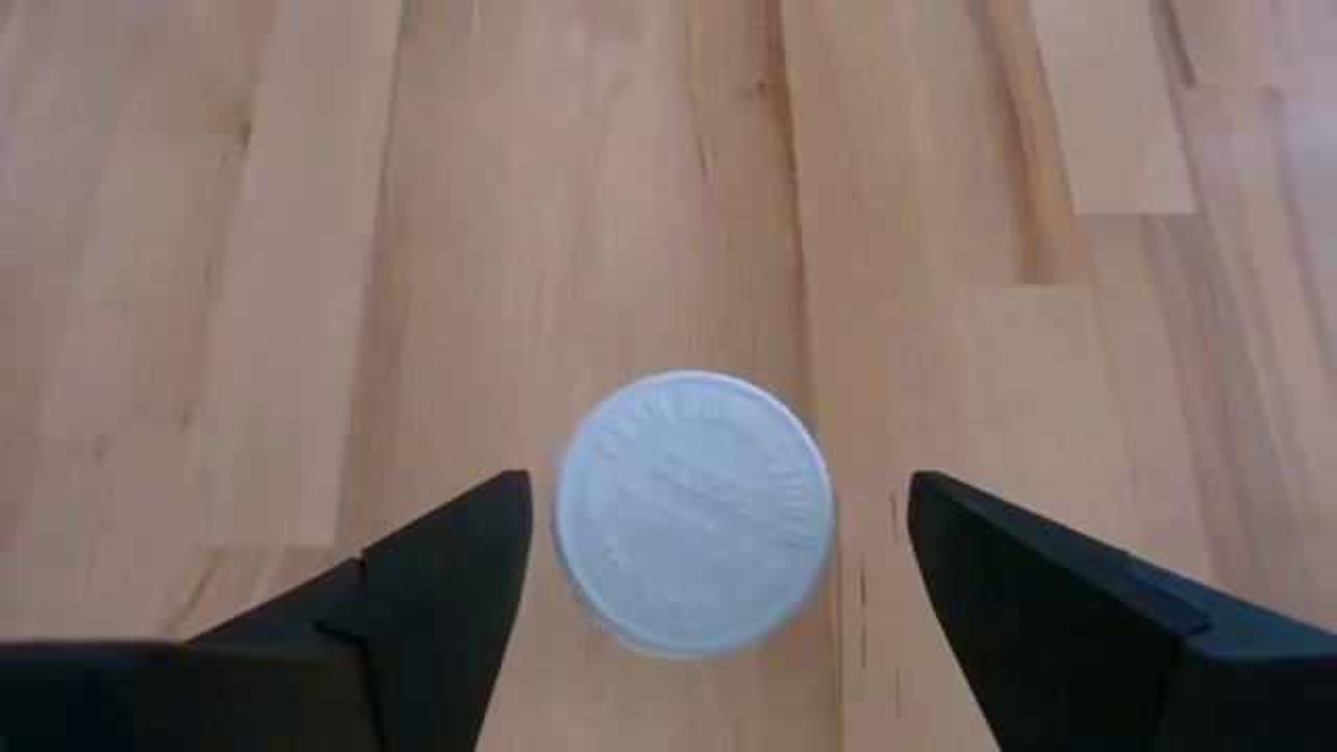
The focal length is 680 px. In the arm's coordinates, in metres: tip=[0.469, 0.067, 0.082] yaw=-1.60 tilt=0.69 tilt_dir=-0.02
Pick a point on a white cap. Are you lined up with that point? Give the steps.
White cap: pixel (694, 514)
Where the gripper would land if lowered straight down: (727, 495)
Offset right in the image ≈ -0.005 m
Offset up in the image ≈ -0.004 m
Image right, in the arm's axes = (cos(yaw), sin(yaw)) = (cos(-1.60), sin(-1.60)) = (-0.029, -1.000)
Image up, in the arm's axes = (-sin(yaw), cos(yaw)) = (1.000, -0.029)
Move = offset right × image right + offset up × image up = -0.005 × (-0.029, -1.000) + (-0.004) × (1.000, -0.029) = (-0.004, 0.005) m
Goal = tip + move = (0.469, 0.067) + (-0.004, 0.005) = (0.465, 0.072) m
Distance to move = √((-0.004)² + 0.005²) = 0.006 m
Lined up (within 0.02 m)? 0.006 < 0.02, so yes
